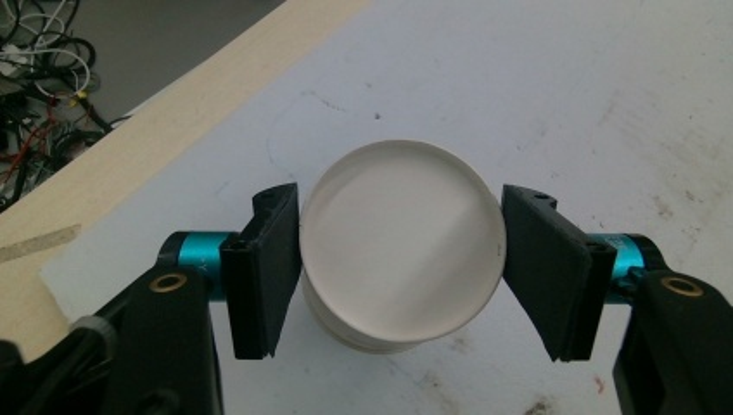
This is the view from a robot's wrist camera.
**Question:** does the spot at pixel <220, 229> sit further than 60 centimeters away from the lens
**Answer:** No.

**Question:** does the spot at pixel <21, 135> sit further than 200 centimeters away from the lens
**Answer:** No.

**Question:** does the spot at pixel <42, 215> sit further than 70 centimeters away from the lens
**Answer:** No.

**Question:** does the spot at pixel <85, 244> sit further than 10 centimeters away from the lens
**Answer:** Yes.

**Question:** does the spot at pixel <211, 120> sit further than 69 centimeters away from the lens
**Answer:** No.

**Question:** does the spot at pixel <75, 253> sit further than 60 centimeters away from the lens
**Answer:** No.

